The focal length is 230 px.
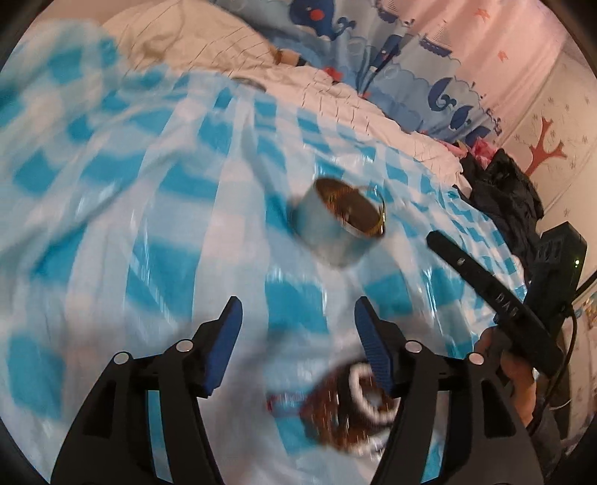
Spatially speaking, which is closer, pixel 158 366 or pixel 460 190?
pixel 158 366

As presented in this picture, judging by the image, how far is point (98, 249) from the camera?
0.416ft

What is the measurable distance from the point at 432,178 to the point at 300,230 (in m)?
0.516

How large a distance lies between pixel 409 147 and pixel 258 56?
2.123 feet

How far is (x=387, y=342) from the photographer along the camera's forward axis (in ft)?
0.259

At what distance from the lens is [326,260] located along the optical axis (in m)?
0.237

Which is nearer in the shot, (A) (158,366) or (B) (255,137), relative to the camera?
(A) (158,366)

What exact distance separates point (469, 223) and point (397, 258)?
55.0 cm

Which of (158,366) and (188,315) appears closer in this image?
(158,366)

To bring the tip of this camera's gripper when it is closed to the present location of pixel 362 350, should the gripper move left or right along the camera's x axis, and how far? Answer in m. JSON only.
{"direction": "right", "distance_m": 0.059}

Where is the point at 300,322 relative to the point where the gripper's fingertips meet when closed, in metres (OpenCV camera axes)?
(0.004, 0.027, 0.043)

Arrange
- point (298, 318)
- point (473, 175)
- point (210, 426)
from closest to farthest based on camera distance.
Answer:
point (210, 426) < point (298, 318) < point (473, 175)

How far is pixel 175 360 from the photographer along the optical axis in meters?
0.065

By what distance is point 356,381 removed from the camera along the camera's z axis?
0.151 m

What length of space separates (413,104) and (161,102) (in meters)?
0.982

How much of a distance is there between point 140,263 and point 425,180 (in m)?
0.619

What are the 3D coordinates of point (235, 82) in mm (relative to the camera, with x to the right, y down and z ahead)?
(-116, -307, 351)

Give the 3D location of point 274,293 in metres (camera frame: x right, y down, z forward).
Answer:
(-0.017, 0.040, 0.179)

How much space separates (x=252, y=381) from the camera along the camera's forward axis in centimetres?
14.2

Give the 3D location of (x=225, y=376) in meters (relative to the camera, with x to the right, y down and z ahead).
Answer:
(-0.050, 0.095, 0.138)

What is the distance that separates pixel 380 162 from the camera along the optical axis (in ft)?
1.553

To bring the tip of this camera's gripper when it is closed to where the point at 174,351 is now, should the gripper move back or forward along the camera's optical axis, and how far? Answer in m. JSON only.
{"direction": "back", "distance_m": 0.061}

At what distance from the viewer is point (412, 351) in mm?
70

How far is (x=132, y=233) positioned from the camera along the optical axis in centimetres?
14.5

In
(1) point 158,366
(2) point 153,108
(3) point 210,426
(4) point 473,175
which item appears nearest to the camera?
(1) point 158,366

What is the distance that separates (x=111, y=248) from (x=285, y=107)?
0.482 meters

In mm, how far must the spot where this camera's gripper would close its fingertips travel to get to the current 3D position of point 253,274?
59
